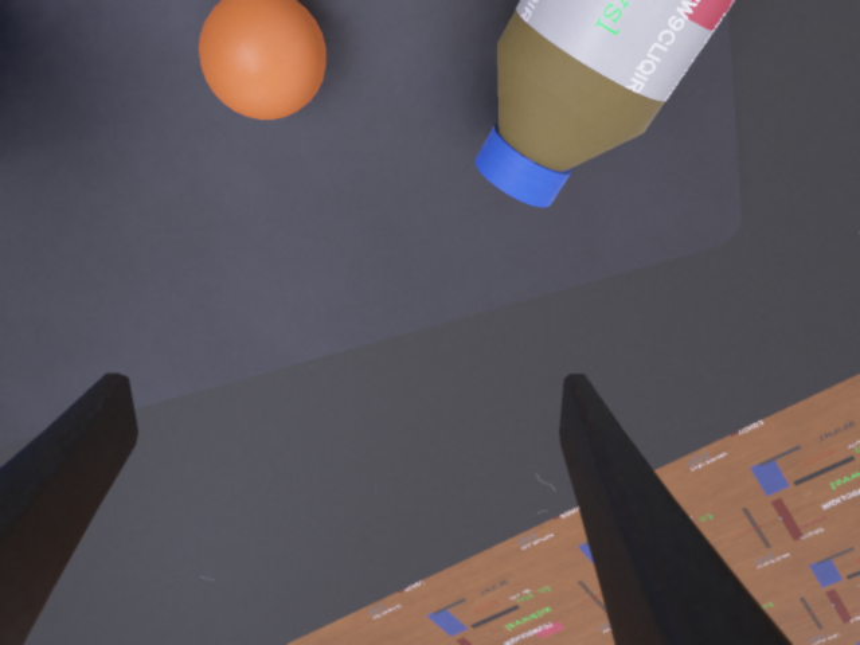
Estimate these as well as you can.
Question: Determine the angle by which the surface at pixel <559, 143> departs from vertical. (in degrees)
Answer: 59

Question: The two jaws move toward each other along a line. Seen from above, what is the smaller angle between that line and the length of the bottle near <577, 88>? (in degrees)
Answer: 63

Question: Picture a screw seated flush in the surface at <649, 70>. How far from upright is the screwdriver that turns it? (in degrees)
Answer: 17

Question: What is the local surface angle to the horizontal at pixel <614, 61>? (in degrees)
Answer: 6

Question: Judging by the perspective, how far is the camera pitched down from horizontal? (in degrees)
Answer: 55

